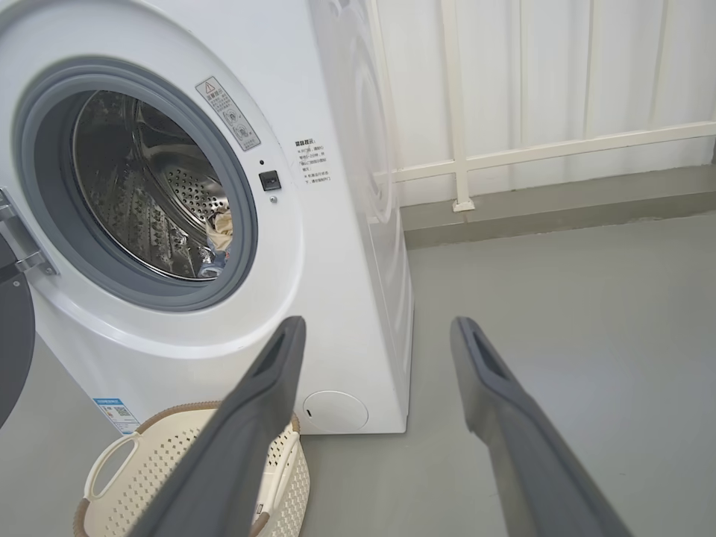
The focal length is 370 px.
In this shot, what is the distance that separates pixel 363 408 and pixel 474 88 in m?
0.956

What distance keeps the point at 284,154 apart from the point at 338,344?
0.259 m

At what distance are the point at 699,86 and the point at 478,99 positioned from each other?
24.71 inches

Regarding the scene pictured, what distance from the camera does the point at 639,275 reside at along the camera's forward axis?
84.2cm

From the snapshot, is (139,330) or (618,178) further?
(618,178)

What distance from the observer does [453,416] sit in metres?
0.617

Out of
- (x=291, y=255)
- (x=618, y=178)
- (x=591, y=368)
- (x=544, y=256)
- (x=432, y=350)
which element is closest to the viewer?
(x=291, y=255)

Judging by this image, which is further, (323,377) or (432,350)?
(432,350)

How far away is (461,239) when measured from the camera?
1184 mm

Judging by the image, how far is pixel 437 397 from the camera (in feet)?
2.166

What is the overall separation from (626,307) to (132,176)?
1.037 metres

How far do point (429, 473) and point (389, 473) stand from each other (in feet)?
0.199

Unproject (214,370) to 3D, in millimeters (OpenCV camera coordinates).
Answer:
(-221, 157, 568)

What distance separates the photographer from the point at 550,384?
2.063 feet

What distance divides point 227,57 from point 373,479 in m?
0.578

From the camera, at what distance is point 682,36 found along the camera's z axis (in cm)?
93.4

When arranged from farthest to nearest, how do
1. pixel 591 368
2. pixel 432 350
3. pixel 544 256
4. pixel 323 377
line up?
pixel 544 256 → pixel 432 350 → pixel 591 368 → pixel 323 377

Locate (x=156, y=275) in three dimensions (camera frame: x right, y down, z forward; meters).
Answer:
(-0.314, 0.011, 0.576)

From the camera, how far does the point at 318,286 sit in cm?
46.0

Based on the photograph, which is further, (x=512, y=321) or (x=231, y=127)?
(x=512, y=321)

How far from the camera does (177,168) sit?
29.07 inches

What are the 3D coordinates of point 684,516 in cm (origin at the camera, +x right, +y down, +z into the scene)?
(39.2, 29.8, 41.1)

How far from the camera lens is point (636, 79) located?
3.279ft
